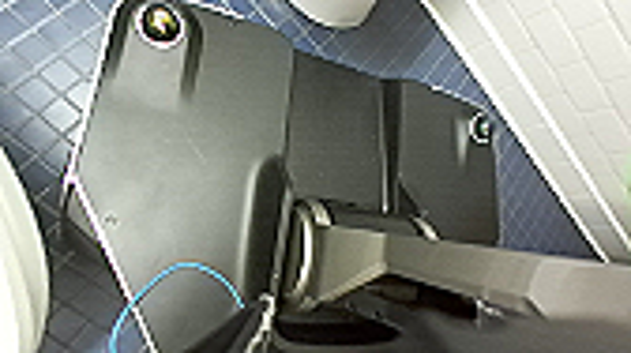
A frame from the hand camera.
In camera coordinates, the point at x=159, y=110 has a depth of 39.3 cm.
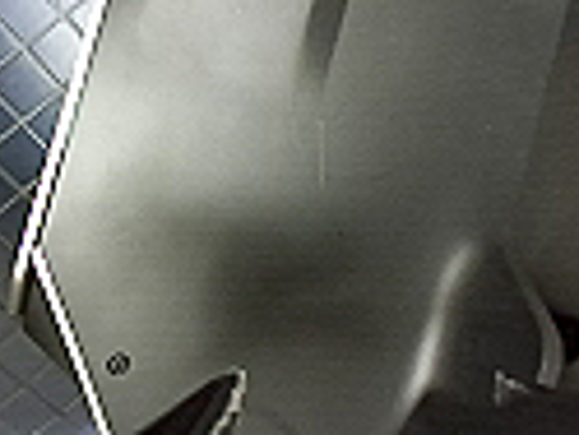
In camera coordinates, the point at x=497, y=85 has a depth of 22.2 cm.
